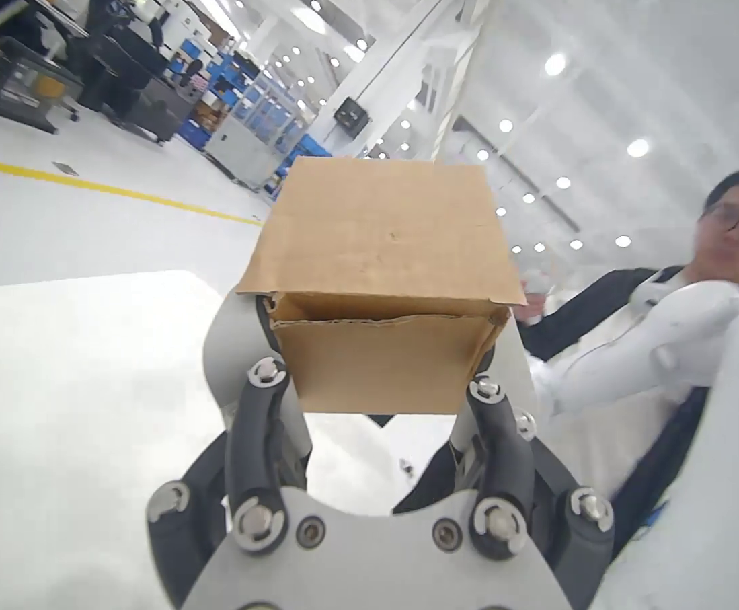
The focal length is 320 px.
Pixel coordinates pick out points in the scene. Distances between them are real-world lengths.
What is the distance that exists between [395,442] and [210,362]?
71.3 centimetres

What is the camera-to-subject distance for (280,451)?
8.2cm

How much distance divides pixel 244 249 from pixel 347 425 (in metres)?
3.04

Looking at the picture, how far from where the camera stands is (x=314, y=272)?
97 mm

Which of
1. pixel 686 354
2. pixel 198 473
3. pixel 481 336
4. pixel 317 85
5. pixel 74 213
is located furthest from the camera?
pixel 317 85

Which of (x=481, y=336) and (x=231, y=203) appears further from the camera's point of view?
(x=231, y=203)

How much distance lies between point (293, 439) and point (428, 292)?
0.192ft

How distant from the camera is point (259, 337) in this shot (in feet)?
0.30

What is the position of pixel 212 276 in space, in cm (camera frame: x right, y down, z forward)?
(-113.6, -20.9, 234.1)

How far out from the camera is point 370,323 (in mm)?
101

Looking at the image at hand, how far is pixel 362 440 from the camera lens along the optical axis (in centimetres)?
64.3

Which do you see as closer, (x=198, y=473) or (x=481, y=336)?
(x=198, y=473)

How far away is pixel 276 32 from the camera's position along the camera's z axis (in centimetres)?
582.7

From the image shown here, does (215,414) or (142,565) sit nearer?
(142,565)

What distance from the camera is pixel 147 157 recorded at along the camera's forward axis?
3.39 m

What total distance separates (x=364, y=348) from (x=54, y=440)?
0.35m

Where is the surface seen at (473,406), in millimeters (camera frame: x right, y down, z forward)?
(28, 28, 86)

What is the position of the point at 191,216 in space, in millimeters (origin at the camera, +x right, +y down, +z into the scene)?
(-1633, -816, 2958)

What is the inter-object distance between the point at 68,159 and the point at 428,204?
305.1 cm

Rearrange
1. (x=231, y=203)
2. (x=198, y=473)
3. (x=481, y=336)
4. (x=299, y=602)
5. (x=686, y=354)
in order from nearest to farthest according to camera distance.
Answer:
(x=299, y=602), (x=198, y=473), (x=481, y=336), (x=686, y=354), (x=231, y=203)

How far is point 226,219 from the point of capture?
143.36 inches

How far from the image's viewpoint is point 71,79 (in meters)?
2.13

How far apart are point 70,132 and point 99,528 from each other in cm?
347.2
